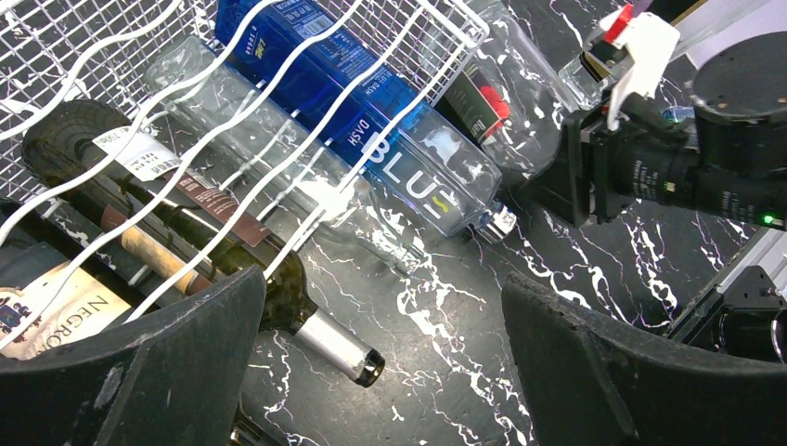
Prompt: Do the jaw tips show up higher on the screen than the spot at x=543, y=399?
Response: Yes

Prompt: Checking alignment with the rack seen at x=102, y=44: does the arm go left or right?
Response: left

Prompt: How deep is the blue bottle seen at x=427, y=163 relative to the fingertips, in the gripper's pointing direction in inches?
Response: 6.9

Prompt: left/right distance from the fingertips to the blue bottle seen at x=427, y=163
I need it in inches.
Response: 1.4 to the right

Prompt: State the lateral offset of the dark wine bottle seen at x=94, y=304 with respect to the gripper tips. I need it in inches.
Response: 7.1 to the left

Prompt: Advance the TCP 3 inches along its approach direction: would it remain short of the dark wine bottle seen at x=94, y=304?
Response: No

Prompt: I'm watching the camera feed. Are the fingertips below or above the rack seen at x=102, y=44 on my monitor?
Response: Below

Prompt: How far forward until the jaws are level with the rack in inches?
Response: 6.2

